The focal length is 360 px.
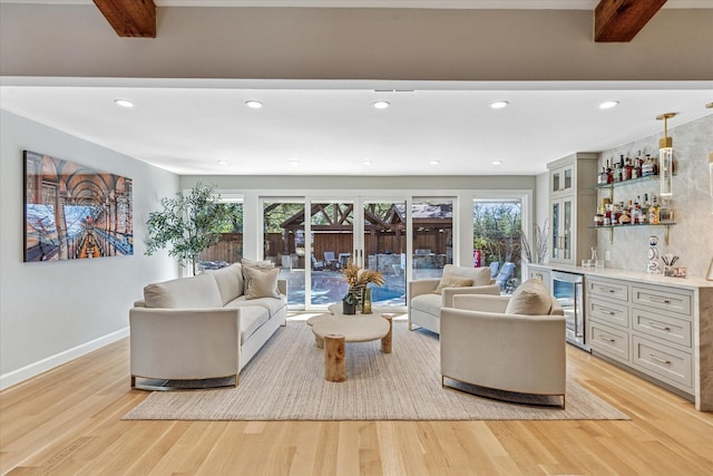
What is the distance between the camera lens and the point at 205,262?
20.2ft

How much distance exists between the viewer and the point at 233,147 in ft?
13.9

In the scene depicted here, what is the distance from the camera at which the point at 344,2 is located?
6.27 feet

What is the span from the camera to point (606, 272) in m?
3.79

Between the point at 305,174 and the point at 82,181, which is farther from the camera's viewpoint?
the point at 305,174

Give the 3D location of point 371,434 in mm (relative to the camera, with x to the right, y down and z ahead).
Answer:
(97, 1264, 2305)

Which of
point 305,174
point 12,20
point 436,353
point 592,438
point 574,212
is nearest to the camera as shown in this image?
point 12,20

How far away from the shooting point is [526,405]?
267cm

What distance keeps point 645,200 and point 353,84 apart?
11.8 ft

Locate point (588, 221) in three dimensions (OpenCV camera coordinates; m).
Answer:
(2.99, -0.22, 4.61)

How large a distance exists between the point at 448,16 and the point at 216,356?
114 inches

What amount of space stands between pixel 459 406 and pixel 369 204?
399 cm

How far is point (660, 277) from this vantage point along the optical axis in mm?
3277

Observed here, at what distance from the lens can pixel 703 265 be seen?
3188mm

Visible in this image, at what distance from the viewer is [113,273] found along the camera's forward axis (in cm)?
440

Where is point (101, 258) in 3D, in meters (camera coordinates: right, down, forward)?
(-2.98, 0.23, 4.18)

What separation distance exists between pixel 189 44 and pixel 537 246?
580 centimetres

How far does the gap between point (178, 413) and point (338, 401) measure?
114 cm

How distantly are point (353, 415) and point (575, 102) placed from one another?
116 inches

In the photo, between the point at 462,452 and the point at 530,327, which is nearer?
the point at 462,452

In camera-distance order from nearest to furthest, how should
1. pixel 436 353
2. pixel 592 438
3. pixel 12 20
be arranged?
pixel 12 20, pixel 592 438, pixel 436 353

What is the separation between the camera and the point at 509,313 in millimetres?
2820

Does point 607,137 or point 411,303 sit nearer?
point 607,137
